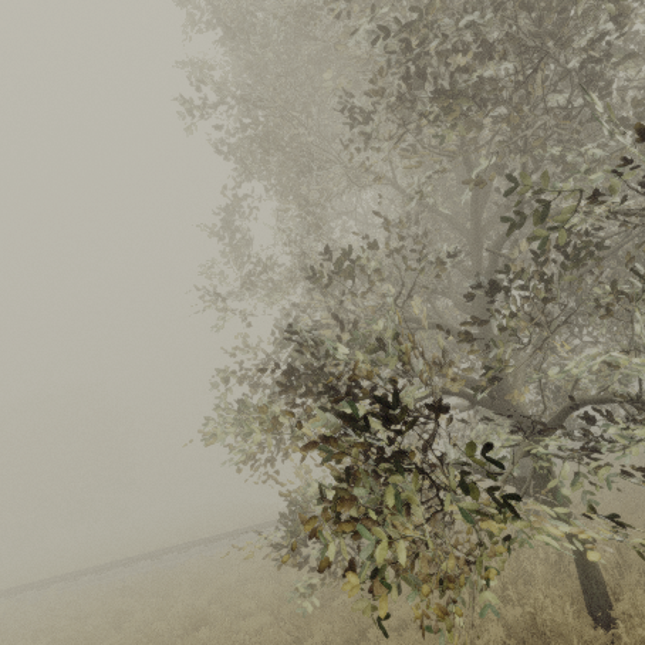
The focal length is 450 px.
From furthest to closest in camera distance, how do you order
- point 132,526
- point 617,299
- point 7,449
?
point 132,526, point 7,449, point 617,299

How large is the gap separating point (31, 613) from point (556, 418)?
71.8ft

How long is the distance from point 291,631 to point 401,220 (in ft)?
30.3

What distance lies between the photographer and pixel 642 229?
25.6 ft

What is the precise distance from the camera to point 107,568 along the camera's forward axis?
24.1 metres

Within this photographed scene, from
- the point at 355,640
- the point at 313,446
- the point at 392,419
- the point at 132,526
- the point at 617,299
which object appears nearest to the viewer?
the point at 392,419

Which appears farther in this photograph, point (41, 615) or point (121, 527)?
point (121, 527)

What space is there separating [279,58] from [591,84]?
7165 millimetres

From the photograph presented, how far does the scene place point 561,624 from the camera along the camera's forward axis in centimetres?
737

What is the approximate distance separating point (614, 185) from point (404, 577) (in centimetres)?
401

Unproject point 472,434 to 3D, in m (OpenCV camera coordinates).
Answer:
(3.42, 2.44, 10.40)

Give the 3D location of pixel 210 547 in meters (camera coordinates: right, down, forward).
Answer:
(-5.32, 10.80, 24.17)

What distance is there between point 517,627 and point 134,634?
34.3 ft

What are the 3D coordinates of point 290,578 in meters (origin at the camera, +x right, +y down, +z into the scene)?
(-0.85, 7.43, 14.51)

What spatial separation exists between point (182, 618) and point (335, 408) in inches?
436

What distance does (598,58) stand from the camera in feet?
16.0

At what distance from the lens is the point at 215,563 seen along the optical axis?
69.1ft

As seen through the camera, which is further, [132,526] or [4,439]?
[132,526]

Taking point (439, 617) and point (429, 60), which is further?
point (429, 60)
